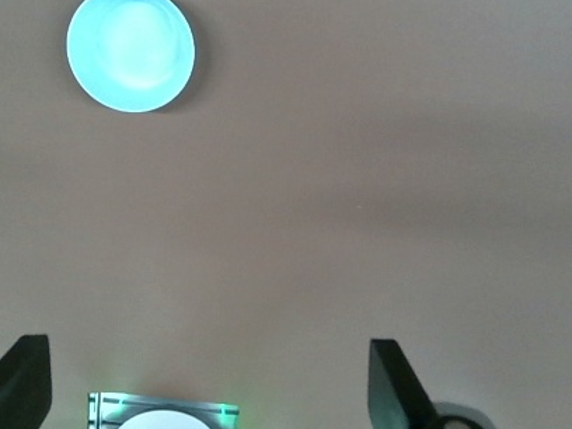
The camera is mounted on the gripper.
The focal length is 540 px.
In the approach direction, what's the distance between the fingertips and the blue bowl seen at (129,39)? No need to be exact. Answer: 402 millimetres.
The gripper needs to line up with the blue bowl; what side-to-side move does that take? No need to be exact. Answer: Left 107 millimetres.
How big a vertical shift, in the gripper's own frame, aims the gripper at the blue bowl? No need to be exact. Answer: Up 129 millimetres.
